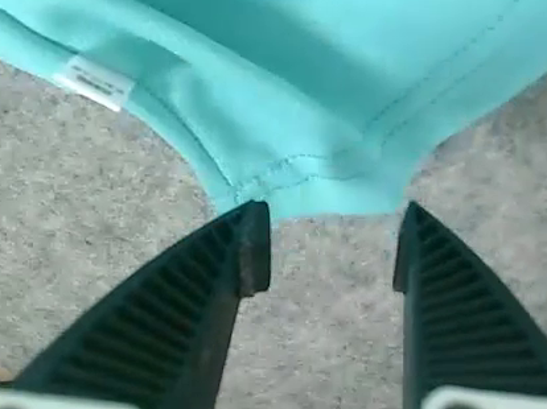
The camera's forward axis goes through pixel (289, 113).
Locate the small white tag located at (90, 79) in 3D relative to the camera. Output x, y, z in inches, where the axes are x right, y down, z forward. [-2.1, -0.4, 6.3]
